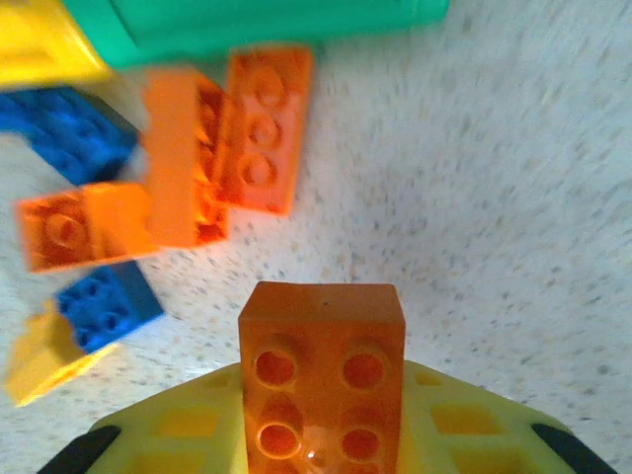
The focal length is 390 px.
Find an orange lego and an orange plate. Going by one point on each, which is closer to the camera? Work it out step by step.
Orange lego: at (321, 345), depth ≈ 7.2 cm
Orange plate: at (262, 128), depth ≈ 15.5 cm
Depths: 7.2 < 15.5
Answer: orange lego
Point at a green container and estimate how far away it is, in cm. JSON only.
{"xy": [130, 32], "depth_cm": 12.8}
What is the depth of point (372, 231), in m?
0.161
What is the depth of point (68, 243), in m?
0.162
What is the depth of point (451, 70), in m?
0.149
